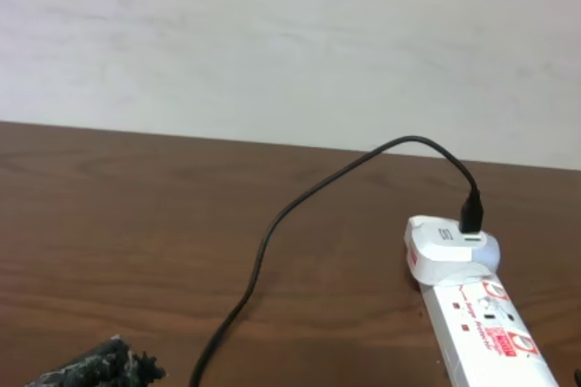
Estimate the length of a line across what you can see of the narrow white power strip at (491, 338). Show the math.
True span ≈ 6.4 cm
Endpoints: (442, 356), (524, 326)
Span in the image = √((524 - 442)² + (356 - 326)²) = 87 px
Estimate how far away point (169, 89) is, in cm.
56.4
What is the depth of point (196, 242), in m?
0.404
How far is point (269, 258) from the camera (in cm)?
39.7
